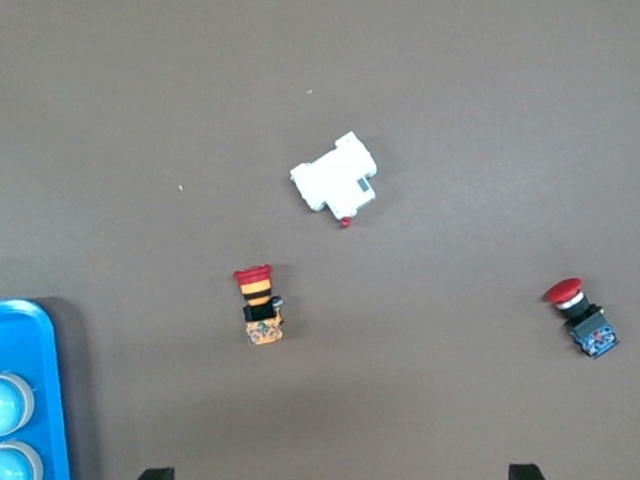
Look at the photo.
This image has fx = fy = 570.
> Could you estimate how far the point at (124, 139) is from the camera? Report lengths in centimeters.
61.5
> how far away is the point at (594, 317) from the camera in this shot
Report lengths in centimeters.
53.1
> How far off is the point at (282, 235) from whoever took this picture? Report lengths in centimeters.
59.6
> Camera distance of the point at (15, 469)? Report lengths in centimeters.
59.0
